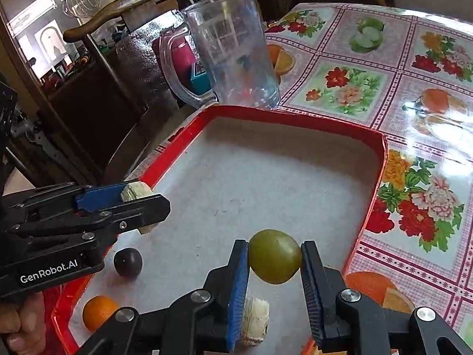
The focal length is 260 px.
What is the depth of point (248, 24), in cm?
22.4
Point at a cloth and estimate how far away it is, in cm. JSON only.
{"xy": [452, 75], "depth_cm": 25.5}
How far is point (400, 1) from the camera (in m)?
1.062
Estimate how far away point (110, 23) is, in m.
0.902
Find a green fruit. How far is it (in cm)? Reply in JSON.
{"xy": [275, 256], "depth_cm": 10.9}
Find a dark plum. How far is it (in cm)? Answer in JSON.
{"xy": [128, 262], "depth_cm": 18.4}
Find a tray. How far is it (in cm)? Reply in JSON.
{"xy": [299, 123], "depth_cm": 24.3}
